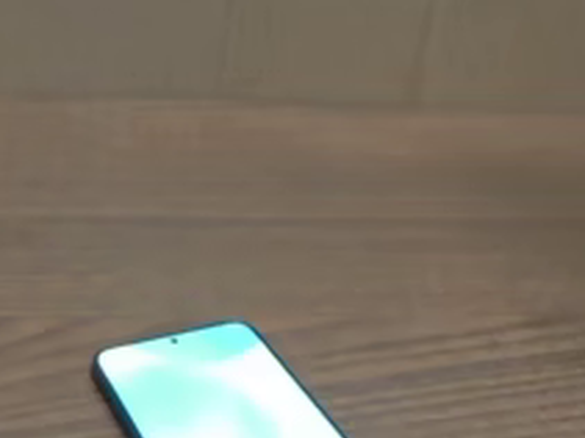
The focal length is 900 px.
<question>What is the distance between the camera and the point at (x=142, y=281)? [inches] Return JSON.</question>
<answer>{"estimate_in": 16.8}</answer>
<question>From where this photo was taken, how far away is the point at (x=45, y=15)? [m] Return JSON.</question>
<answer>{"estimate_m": 0.571}</answer>
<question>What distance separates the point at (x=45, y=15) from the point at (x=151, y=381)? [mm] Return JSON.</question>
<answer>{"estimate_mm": 313}</answer>
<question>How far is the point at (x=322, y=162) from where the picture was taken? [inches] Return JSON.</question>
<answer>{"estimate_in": 22.5}</answer>
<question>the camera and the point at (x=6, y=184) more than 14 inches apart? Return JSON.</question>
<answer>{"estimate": true}</answer>
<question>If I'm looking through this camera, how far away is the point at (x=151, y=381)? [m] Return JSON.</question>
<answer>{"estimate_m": 0.353}</answer>
